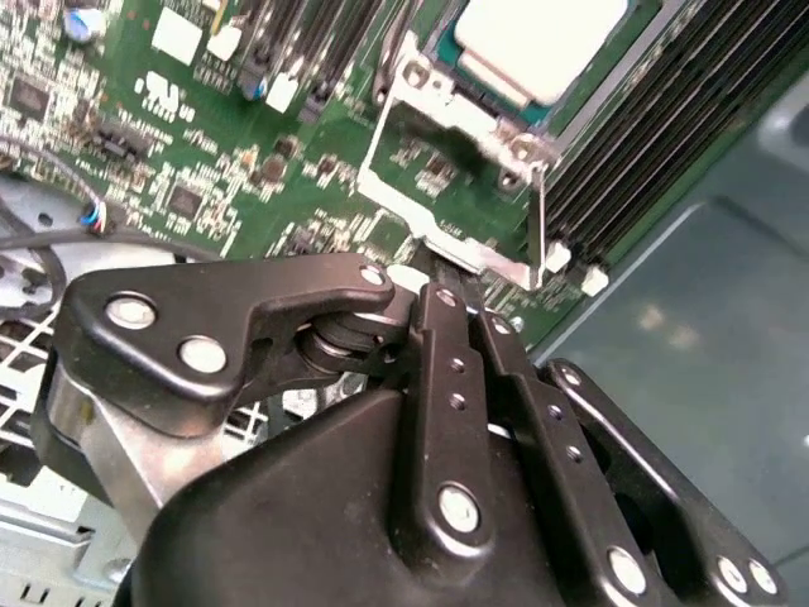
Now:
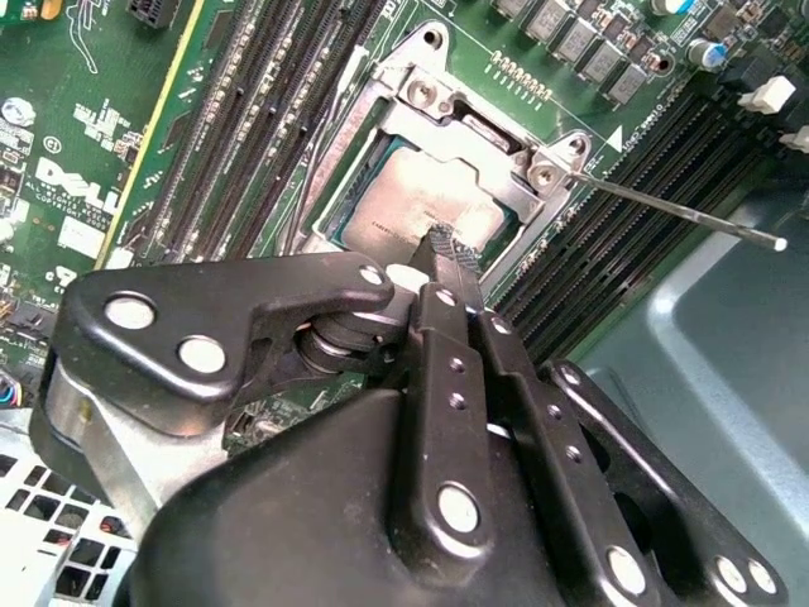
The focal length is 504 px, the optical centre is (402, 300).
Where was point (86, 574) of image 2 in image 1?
hidden
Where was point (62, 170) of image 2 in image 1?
out of view
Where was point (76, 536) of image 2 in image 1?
hidden
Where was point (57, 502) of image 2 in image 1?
hidden
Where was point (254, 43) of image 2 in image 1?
out of view
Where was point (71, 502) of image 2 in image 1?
hidden
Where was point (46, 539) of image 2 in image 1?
hidden
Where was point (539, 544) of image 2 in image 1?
on the gripper
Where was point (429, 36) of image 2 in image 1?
out of view
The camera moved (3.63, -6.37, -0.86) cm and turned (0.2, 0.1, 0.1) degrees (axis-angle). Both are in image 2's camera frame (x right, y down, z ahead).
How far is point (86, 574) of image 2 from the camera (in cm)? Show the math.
Same point in image 1: hidden, so can't triangulate
Depth by eye ≈ 21.8 cm
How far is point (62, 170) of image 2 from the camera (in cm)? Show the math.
Same point in image 1: out of view, so can't triangulate
Depth by eye ≈ 15.8 cm
